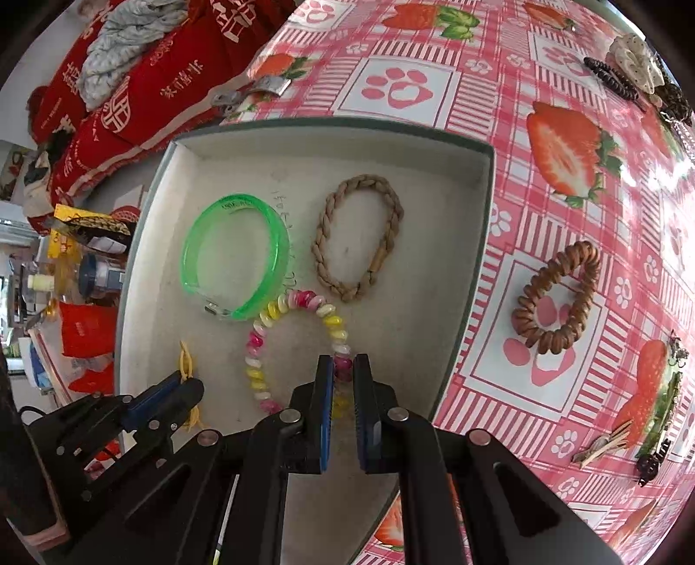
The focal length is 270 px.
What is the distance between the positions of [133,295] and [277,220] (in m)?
0.131

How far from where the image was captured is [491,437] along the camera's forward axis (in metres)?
0.063

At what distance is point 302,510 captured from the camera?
0.132 metres

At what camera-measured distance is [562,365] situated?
0.100 meters

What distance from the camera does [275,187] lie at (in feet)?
0.482

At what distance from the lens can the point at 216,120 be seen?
86.4 cm

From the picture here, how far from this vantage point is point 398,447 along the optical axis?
0.068m

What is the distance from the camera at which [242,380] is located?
0.478 ft

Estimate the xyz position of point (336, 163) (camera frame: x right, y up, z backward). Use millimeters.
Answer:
(-2, 74, -135)

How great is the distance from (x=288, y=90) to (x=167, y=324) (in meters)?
0.205

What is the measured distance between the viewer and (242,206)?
149 millimetres

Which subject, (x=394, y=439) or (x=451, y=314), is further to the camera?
(x=451, y=314)

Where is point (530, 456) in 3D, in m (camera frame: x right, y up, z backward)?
(0.106, -0.089, -0.101)

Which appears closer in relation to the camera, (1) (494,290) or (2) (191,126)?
(1) (494,290)

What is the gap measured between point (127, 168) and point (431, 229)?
5.742 ft

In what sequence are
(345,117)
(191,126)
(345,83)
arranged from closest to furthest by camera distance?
(345,117) → (345,83) → (191,126)

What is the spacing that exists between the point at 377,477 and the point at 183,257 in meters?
0.175

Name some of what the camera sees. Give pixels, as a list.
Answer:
- pink-and-yellow beaded bracelet (261, 343)
